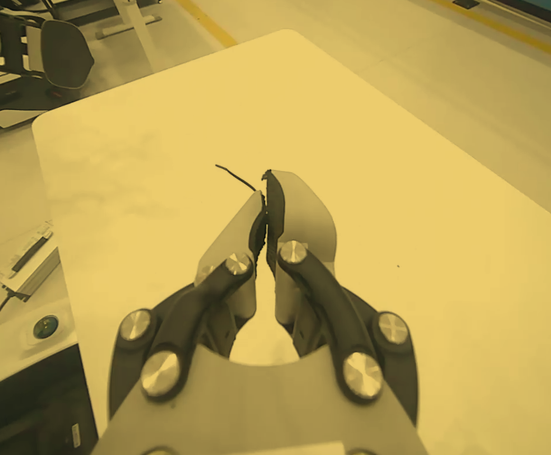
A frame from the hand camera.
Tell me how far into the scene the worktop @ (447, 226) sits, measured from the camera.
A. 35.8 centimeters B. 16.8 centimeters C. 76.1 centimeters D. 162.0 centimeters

A.

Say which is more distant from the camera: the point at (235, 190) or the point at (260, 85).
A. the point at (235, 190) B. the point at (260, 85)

B.

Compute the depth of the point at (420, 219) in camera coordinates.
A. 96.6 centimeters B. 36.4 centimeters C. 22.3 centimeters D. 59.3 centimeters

B.

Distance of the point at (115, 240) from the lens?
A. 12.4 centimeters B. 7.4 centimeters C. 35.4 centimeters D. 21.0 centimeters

C.

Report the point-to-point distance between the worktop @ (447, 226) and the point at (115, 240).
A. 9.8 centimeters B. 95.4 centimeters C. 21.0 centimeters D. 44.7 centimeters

D.

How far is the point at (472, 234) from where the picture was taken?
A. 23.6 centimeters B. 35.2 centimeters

B.

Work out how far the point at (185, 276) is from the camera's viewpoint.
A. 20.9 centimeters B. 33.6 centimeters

B.

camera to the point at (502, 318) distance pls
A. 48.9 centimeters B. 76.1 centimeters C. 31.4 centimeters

C.

